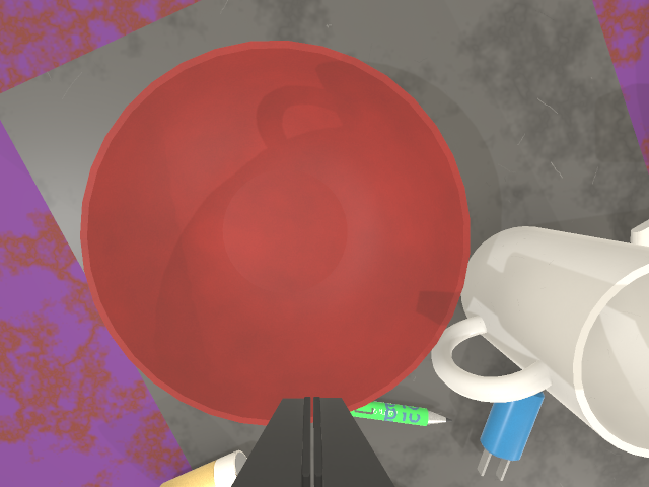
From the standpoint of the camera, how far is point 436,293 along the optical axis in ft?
0.66

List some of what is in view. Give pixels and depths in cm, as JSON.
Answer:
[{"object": "plug", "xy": [508, 431], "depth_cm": 24.3}, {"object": "bowl", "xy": [275, 230], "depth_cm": 23.6}, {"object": "mug", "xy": [552, 323], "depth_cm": 15.9}]

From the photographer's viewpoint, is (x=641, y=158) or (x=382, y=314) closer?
(x=382, y=314)

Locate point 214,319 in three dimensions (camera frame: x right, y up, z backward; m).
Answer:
(-0.061, -0.042, -0.228)

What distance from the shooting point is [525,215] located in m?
0.24

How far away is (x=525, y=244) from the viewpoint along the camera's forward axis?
0.21m

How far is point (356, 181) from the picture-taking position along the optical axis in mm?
230

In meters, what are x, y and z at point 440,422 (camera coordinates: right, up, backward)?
(0.071, -0.110, -0.253)

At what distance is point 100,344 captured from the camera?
0.24 meters

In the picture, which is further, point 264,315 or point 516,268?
point 264,315

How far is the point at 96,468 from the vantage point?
10.07 inches

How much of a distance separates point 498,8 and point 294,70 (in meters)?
0.13

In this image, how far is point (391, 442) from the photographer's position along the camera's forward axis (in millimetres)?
261

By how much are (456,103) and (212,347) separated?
0.628 ft

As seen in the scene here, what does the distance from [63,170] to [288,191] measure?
126 mm

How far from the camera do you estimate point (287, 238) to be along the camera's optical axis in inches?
9.34

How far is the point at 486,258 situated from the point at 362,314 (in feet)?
0.25

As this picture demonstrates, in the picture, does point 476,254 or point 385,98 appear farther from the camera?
point 476,254
